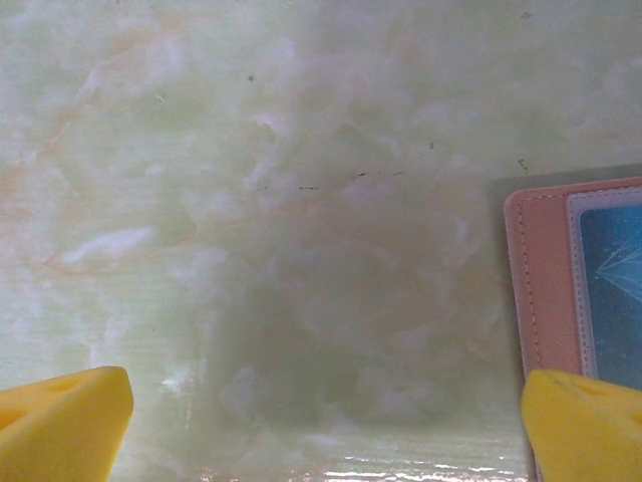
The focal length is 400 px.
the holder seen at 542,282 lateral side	right
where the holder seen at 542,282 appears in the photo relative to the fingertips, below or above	above
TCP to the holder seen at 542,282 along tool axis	0.03 meters
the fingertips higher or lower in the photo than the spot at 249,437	higher
